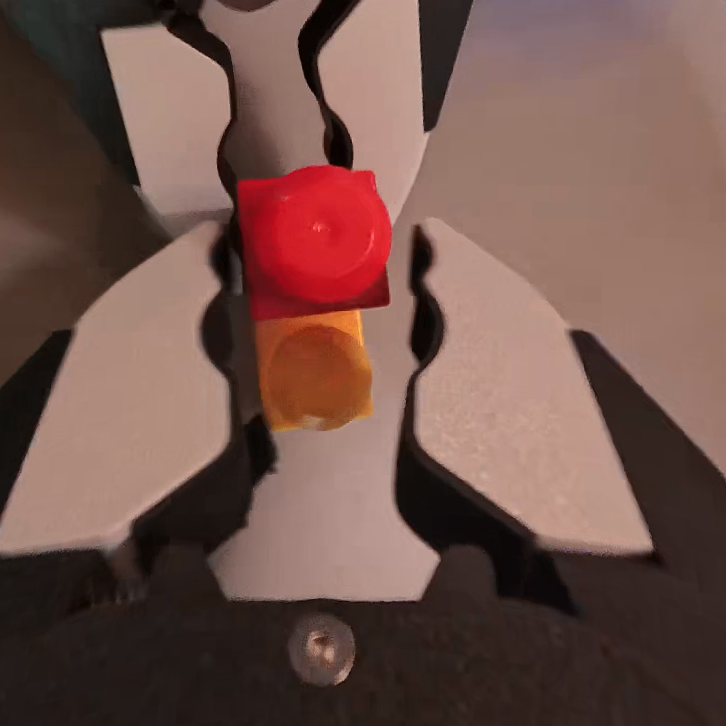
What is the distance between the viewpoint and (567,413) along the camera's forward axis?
0.270 feet

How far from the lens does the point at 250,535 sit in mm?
191

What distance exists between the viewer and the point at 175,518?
0.070 meters

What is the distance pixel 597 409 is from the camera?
8.3cm

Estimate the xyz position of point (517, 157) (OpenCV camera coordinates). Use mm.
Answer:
(74, -101, 258)

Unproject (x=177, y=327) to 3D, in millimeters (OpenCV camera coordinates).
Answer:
(-32, -7, 91)

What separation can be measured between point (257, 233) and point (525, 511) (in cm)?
6.6

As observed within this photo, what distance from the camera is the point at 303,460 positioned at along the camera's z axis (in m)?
0.200

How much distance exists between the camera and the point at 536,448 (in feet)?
0.255

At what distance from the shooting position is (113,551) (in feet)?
0.211

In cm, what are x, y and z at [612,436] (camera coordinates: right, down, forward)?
(3.3, 0.9, 8.0)

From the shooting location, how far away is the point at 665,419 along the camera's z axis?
0.272 ft

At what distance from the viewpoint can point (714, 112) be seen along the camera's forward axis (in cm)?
31.8
